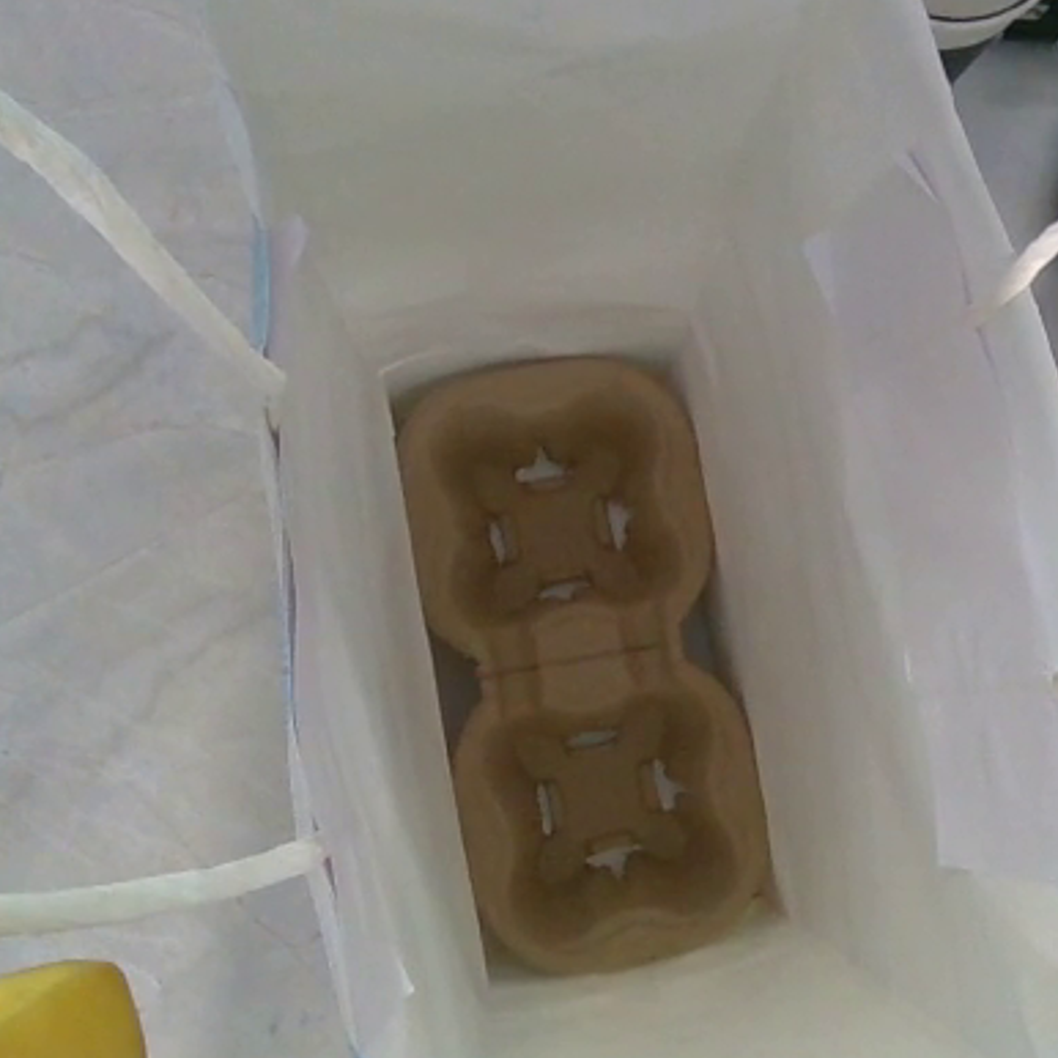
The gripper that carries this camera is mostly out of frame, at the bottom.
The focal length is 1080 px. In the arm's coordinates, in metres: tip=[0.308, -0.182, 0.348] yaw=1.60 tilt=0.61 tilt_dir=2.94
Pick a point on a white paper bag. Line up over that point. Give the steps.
White paper bag: at (911, 505)
Spot straight below the gripper: (545, 821)
Error right in the image ≈ 0.062 m
Error up in the image ≈ 0.071 m
Image right, in the arm's axes = (cos(yaw), sin(yaw)) = (cos(1.60), sin(1.60)) = (-0.029, 1.000)
Image up, in the arm's axes = (-sin(yaw), cos(yaw)) = (-1.000, -0.029)
Move = error right × image right + error up × image up = 0.062 × (-0.029, 1.000) + 0.071 × (-1.000, -0.029) = (-0.073, 0.060) m
New position = tip + move = (0.308, -0.182) + (-0.073, 0.060) = (0.235, -0.122) m
Length of the move = √((-0.073)² + 0.060²) = 0.094 m
Lined up before the move (within 0.02 m)? 0.094 ≥ 0.02, so no
